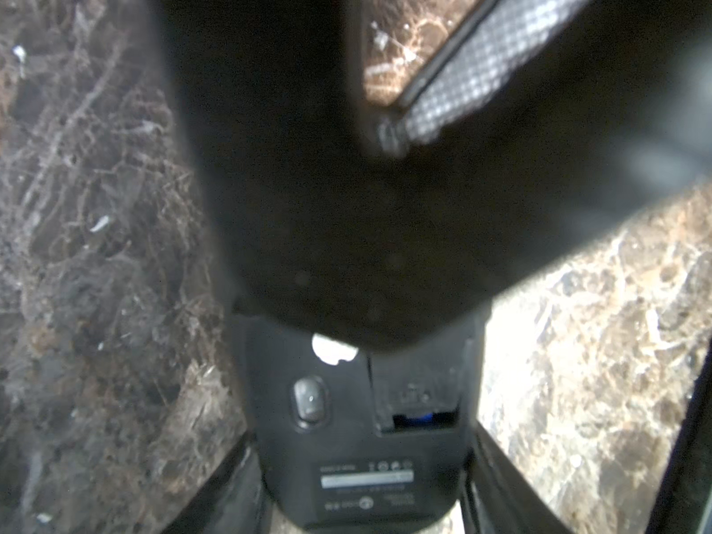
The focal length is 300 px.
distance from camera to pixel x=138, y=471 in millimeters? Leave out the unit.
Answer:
96
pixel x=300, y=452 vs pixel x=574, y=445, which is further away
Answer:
pixel x=574, y=445
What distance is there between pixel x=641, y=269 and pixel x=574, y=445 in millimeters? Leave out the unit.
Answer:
66
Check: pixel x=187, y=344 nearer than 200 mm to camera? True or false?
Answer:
true
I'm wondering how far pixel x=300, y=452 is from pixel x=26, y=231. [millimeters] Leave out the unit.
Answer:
101
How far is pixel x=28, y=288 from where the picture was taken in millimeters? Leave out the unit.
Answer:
92
